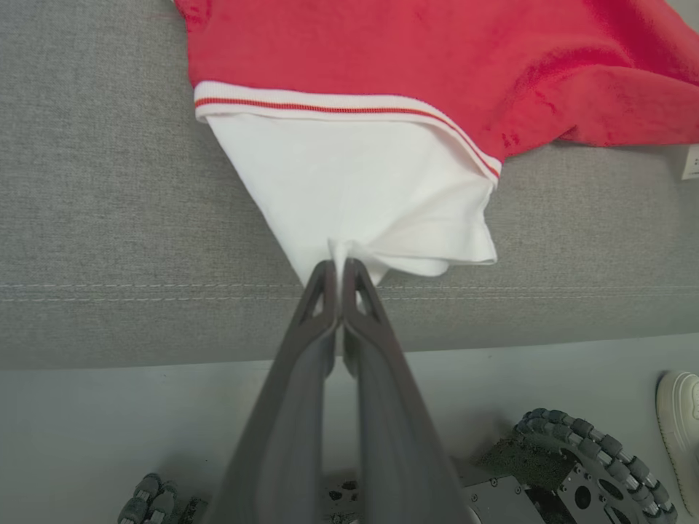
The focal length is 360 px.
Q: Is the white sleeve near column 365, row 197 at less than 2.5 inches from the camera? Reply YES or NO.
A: NO
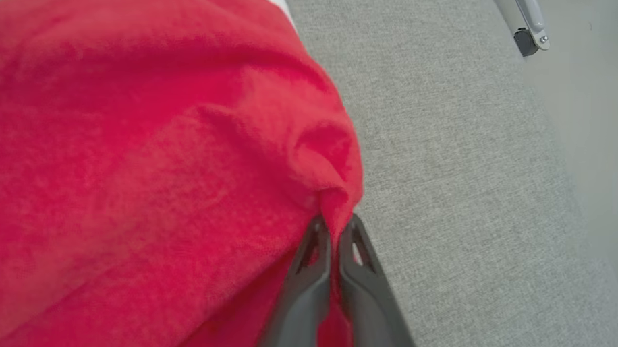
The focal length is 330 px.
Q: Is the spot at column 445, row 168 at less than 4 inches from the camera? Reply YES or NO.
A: NO
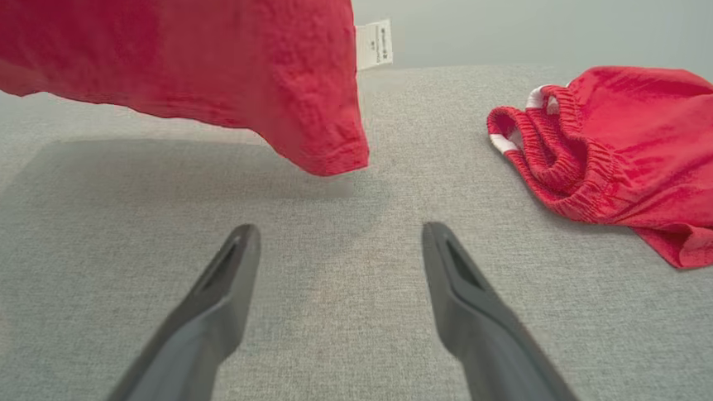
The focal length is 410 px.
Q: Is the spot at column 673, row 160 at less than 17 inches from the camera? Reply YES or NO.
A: YES
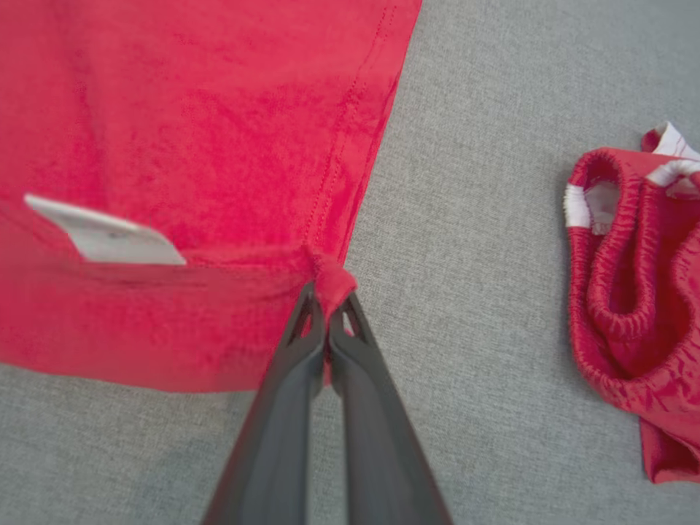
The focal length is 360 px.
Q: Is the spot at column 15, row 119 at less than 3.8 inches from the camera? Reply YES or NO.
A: NO
